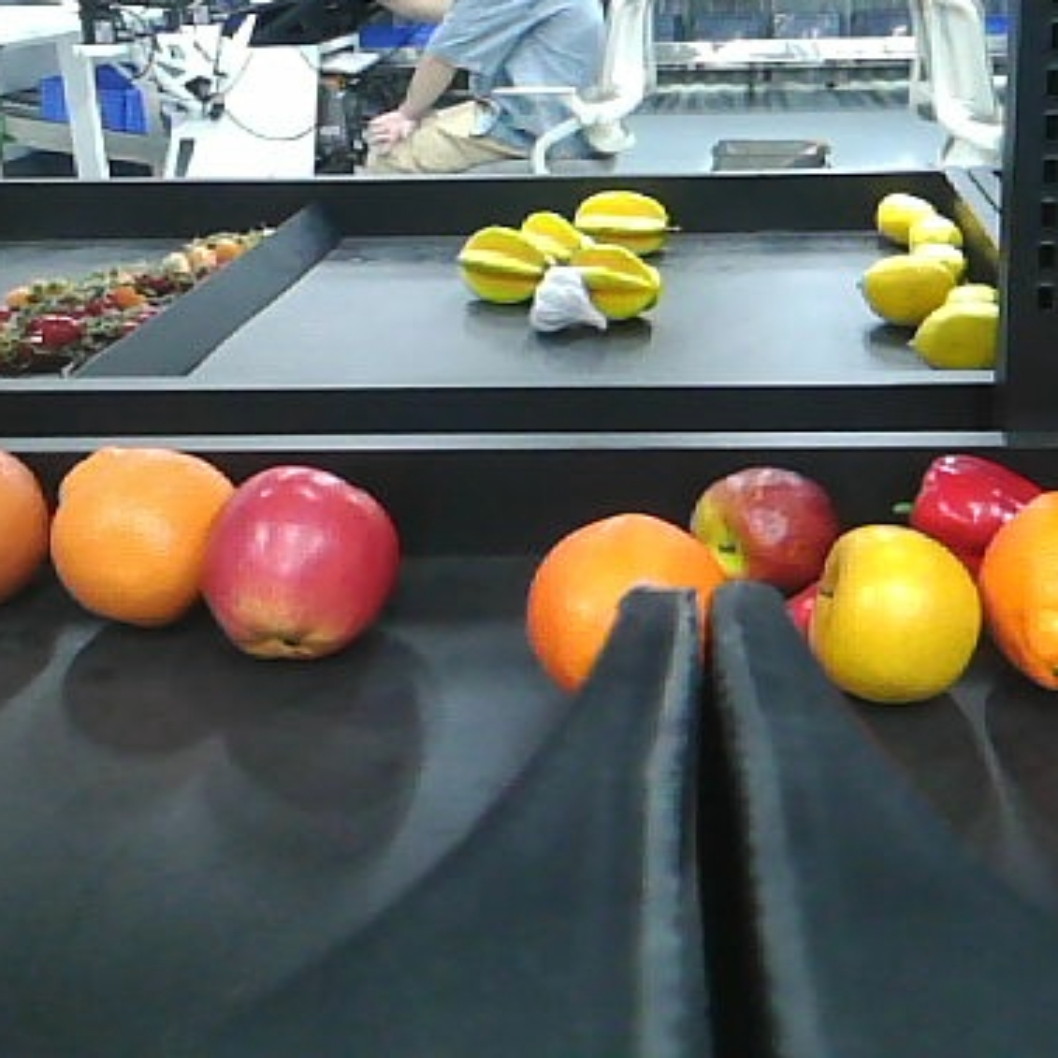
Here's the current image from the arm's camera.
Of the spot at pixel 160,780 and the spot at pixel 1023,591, the spot at pixel 160,780 is lower.
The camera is 36.9 centimetres above the shelf.
